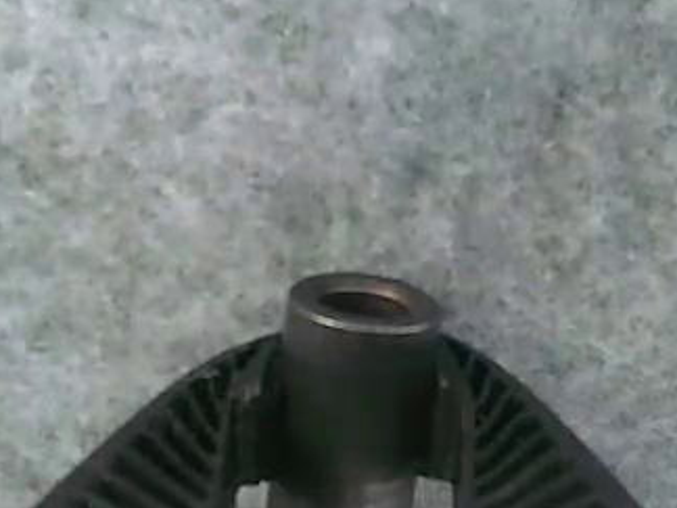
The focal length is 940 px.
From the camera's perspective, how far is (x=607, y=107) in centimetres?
11.7

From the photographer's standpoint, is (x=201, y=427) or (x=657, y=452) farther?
(x=657, y=452)

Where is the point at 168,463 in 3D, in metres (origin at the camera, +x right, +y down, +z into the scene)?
(-0.017, 0.021, 0.099)

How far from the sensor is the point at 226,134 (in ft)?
0.387

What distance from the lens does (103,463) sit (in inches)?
3.85

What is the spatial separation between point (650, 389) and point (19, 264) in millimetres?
83

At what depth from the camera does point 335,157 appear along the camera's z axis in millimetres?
118

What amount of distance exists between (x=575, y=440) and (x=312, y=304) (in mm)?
33

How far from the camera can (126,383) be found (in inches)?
4.84

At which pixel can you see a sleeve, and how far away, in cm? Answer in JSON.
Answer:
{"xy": [341, 504], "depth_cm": 11.0}

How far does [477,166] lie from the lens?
11.9 centimetres

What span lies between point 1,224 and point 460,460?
0.207ft

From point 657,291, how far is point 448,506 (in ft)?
0.130

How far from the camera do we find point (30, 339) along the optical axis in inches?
4.81

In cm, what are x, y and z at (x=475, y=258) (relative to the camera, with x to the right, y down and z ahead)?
(1.8, 0.1, 12.0)

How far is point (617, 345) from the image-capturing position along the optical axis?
4.83 inches
